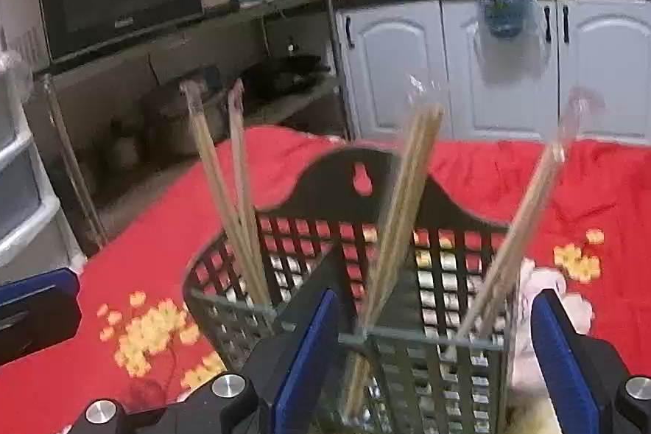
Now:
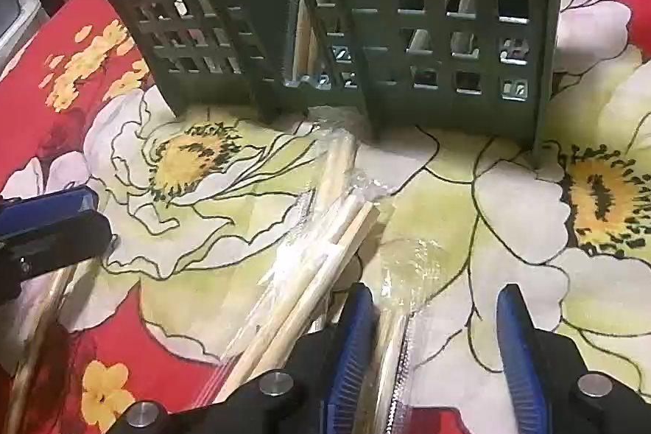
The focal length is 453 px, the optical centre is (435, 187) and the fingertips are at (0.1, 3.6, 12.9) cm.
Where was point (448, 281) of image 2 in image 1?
out of view
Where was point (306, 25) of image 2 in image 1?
[356, 387]
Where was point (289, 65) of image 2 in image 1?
[343, 408]
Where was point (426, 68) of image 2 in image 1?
[430, 416]
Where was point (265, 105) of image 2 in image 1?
[325, 427]
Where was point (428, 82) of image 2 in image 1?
[432, 427]
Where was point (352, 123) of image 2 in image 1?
out of view
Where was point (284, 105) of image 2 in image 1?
[337, 428]
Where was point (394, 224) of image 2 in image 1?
out of view
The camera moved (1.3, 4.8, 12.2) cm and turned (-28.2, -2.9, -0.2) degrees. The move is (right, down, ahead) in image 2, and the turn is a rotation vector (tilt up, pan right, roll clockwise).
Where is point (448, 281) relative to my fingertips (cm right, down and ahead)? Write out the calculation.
In image 1: out of view, so can't triangulate
Depth ≈ 12.4 cm
Right of the camera = (x - centre x) · depth / focal length = (448 - 435) · 12.4 / 453 = 0.4 cm
Down from the camera = (y - centre y) · depth / focal length = (281 - 187) · 12.4 / 453 = 2.6 cm
Offset = (right, down, depth) - fingertips = (0.4, 2.6, 12.4) - (0.1, 3.6, 12.9) = (0.3, -1.0, -0.5) cm
Between the fingers? maybe
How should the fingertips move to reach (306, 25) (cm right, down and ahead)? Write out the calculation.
In image 1: (356, 387)
Lens distortion: too large to triangulate
Depth ≈ 15.1 cm
Right of the camera ≈ -4.6 cm
Down from the camera ≈ -5.8 cm
Offset = (right, down, depth) - fingertips = (-4.6, -5.8, 15.1) - (0.1, 3.6, 12.9) = (-4.7, -9.4, 2.2) cm
Between the fingers? no
